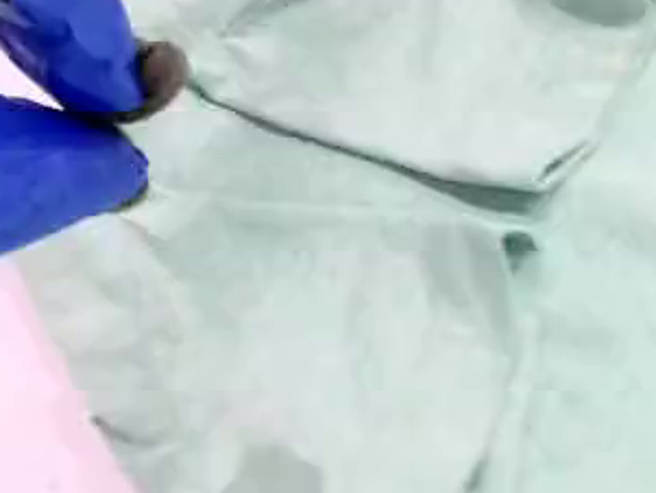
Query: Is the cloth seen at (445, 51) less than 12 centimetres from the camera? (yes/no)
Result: No
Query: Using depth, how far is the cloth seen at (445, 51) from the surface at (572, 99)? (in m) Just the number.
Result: 0.030
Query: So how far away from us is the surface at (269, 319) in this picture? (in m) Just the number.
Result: 0.185
